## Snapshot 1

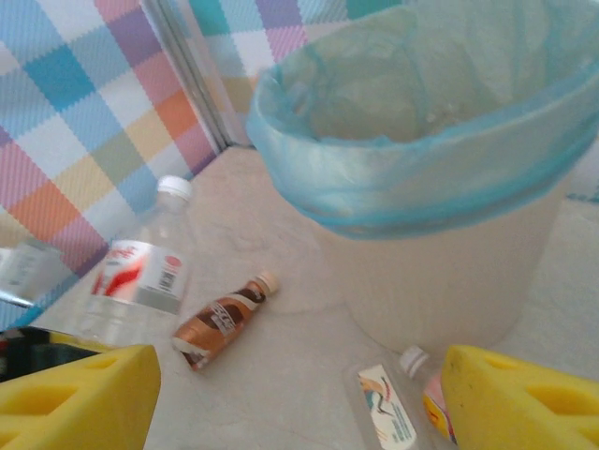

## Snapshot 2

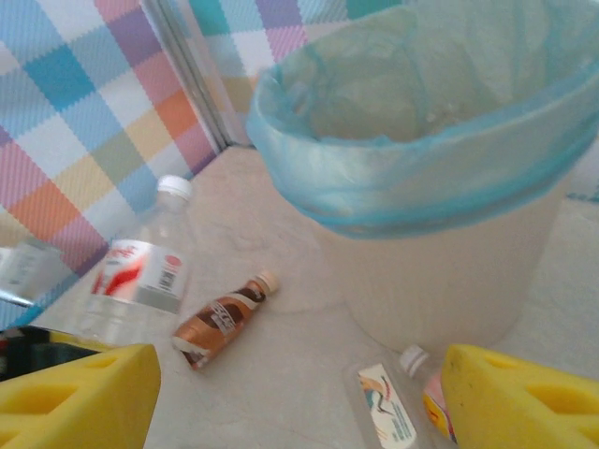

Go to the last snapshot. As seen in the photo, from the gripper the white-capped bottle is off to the left.
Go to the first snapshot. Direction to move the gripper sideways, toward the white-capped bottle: left.
